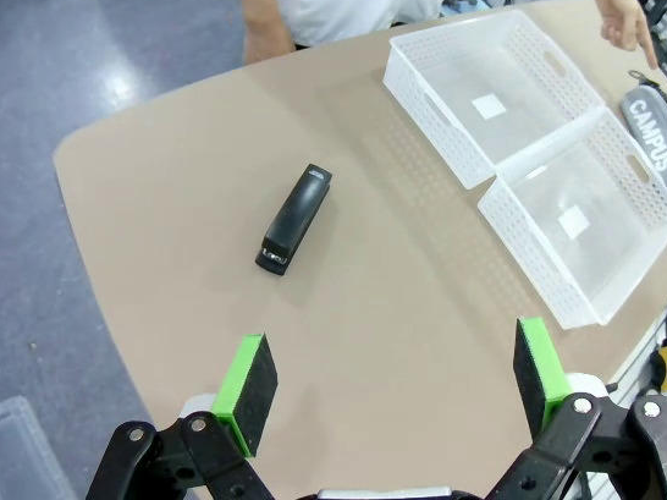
The direction the grey pouch must move sideways to be horizontally centred in the image is left.
The depth of the grey pouch relative to the black stapler, from the camera's perspective: farther.
In this photo, the way the black stapler must go, left or right, to reach the grey pouch is right.
Relative to the black stapler, the small white label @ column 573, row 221 is on the right in the image.
Vertical direction of the grey pouch from the black stapler in the frame: up
the on-screen vertical direction for getting the small white label to the grey pouch is up
